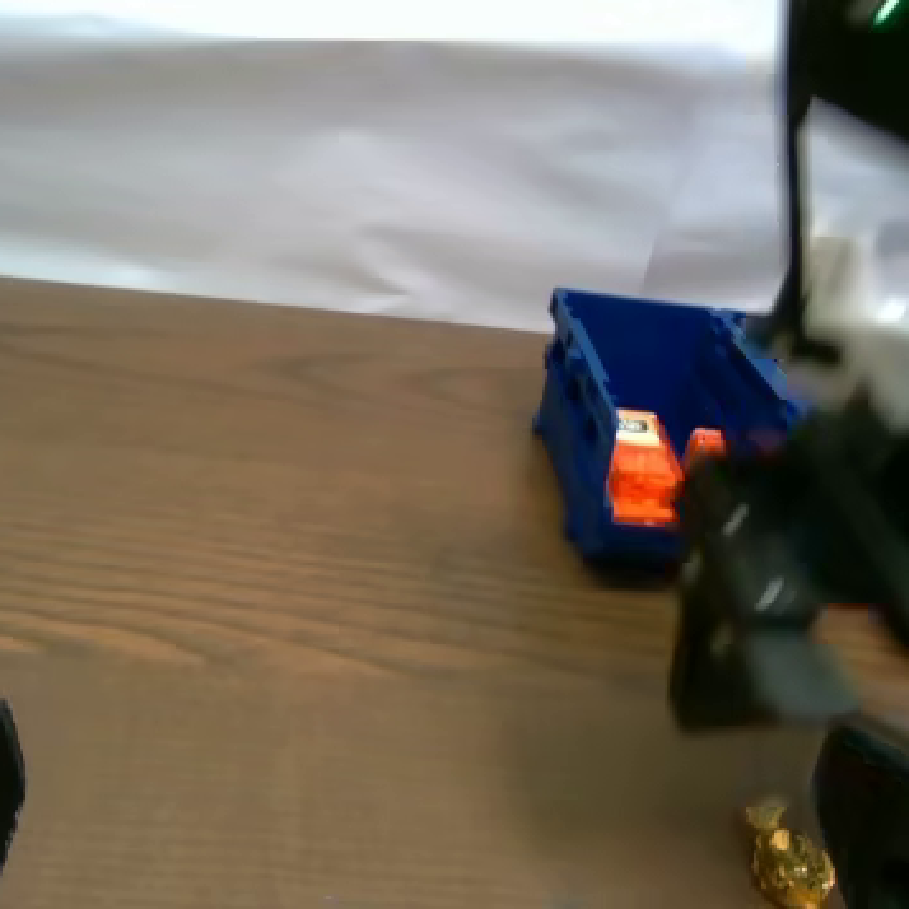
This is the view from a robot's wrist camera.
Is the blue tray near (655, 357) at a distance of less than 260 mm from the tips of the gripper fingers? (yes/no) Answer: No
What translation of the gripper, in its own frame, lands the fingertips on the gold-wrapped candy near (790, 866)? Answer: 119 mm to the right, then 165 mm down, then 115 mm forward
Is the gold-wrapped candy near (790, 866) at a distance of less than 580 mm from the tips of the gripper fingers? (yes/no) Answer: Yes
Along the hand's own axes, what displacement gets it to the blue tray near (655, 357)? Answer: 126 mm to the right, then 97 mm down, then 408 mm forward
